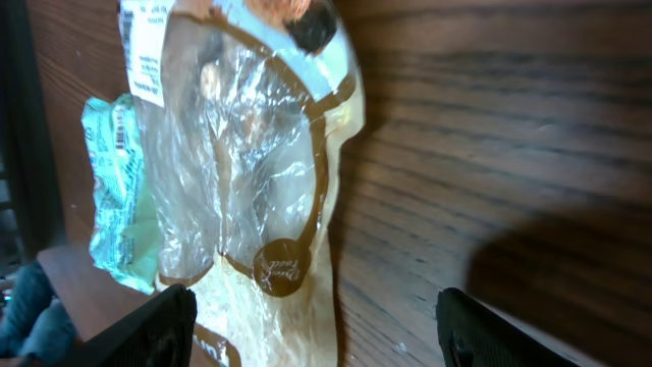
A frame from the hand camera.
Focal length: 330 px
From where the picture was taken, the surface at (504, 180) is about 89 millimeters away.
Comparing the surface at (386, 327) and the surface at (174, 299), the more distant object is the surface at (386, 327).
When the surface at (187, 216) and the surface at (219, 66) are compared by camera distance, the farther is the surface at (187, 216).
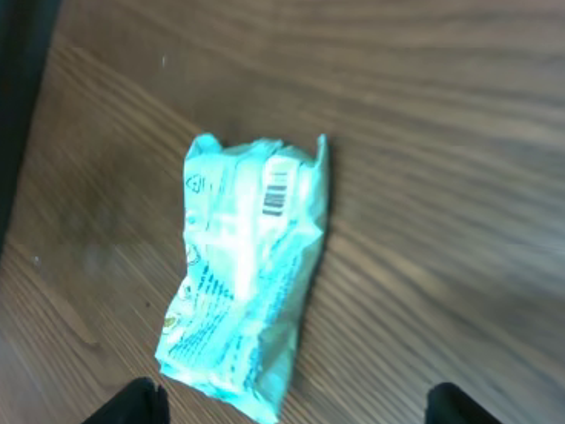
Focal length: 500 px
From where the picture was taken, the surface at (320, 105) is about 229 millimeters away.
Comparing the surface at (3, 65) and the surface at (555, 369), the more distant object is the surface at (3, 65).
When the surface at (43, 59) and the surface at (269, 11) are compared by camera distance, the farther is the surface at (43, 59).
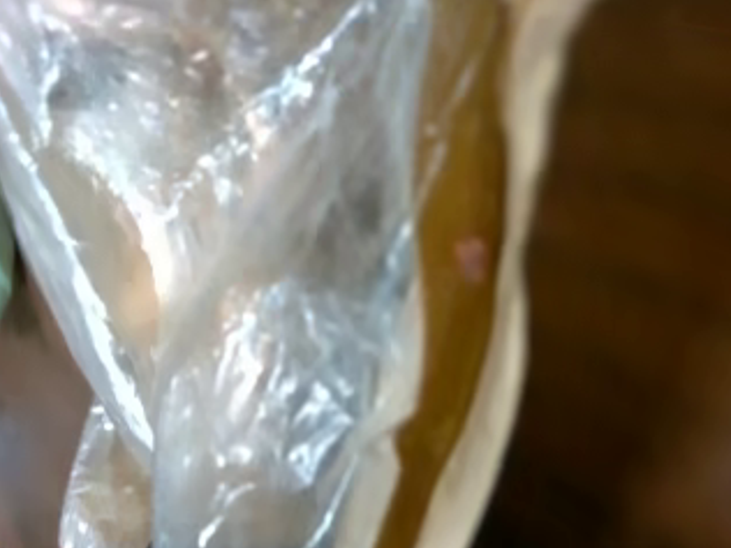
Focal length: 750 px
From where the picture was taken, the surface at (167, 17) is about 108 millimeters away.
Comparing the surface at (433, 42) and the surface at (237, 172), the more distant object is the surface at (237, 172).
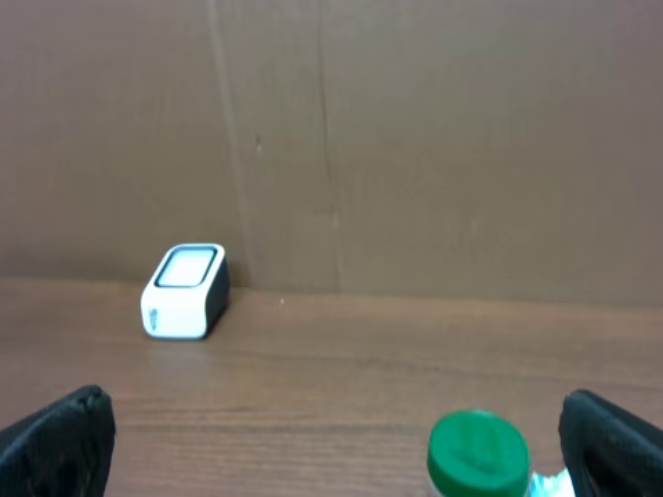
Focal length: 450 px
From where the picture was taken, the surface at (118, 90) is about 657 millimeters away.
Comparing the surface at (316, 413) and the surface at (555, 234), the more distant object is the surface at (555, 234).
